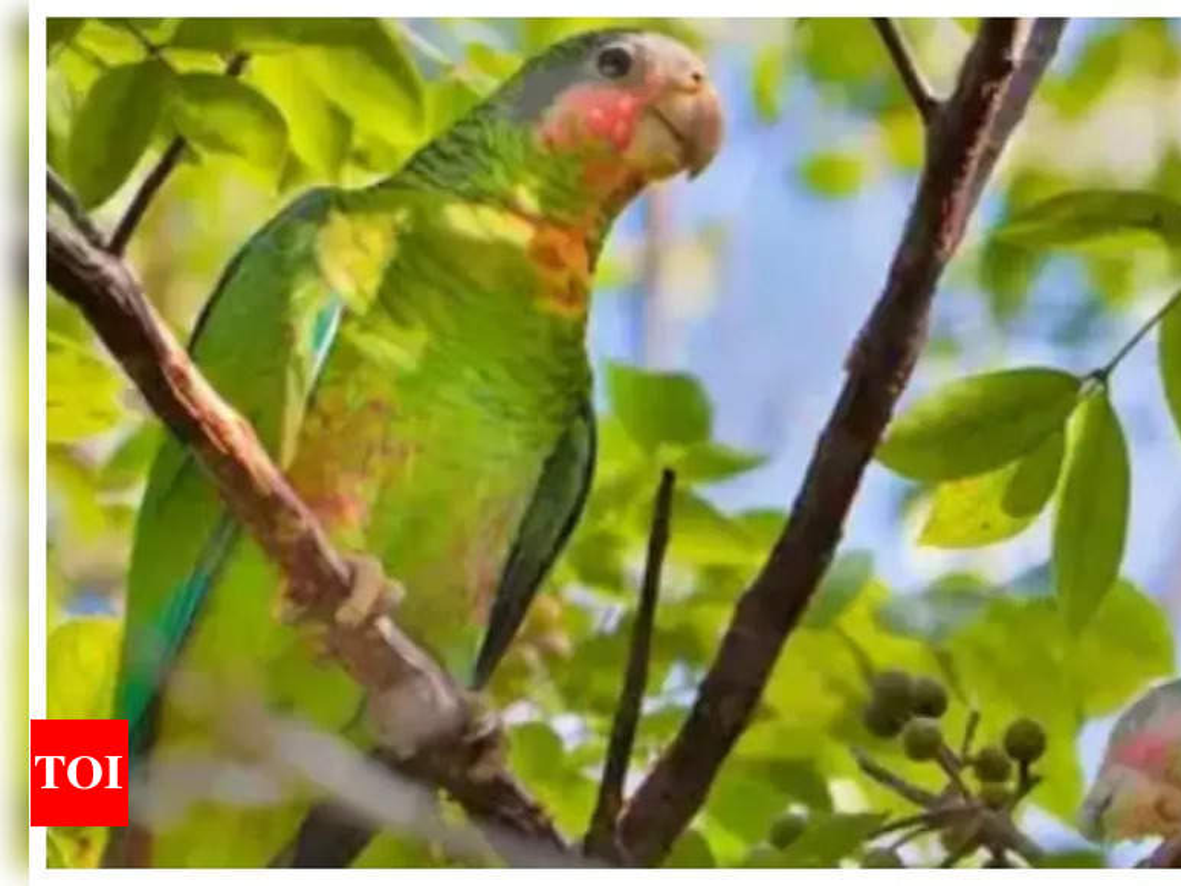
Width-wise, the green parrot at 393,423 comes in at 12cm.
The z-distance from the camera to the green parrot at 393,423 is 94cm.
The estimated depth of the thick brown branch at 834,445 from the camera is 94cm.
